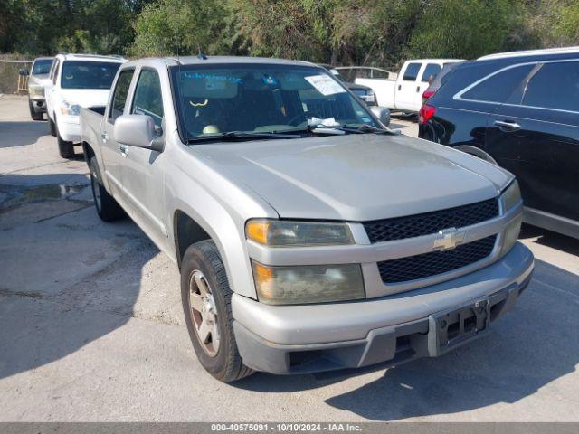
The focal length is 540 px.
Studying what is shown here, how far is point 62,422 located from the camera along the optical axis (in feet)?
9.48

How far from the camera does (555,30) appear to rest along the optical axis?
2391 cm

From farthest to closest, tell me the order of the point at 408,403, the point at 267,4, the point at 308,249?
the point at 267,4
the point at 408,403
the point at 308,249

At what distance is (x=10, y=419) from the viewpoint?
2.93m

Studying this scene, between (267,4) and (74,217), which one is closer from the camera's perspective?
(74,217)

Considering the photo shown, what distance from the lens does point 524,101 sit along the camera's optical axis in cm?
527

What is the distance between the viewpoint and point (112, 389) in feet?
10.4

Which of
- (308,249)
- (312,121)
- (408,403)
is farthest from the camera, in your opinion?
(312,121)

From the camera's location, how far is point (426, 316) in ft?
8.53

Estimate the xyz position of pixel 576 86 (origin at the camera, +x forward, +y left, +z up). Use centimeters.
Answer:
(488, -258, 117)

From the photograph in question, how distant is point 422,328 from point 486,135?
348 cm

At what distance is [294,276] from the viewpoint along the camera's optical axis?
2.53 m

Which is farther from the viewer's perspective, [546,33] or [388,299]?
[546,33]

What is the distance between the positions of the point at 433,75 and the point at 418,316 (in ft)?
42.9

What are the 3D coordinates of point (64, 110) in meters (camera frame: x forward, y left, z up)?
(9.50, 3.92, 1.86)

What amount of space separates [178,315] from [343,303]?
186 cm

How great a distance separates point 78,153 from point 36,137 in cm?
302

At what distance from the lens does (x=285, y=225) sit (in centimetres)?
252

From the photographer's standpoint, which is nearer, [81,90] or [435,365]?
[435,365]

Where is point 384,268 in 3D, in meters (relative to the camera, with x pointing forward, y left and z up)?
(2.63, -0.46, -0.25)

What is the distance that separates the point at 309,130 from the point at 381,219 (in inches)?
58.3

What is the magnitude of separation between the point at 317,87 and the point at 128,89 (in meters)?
1.73

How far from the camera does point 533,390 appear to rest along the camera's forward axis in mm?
3113
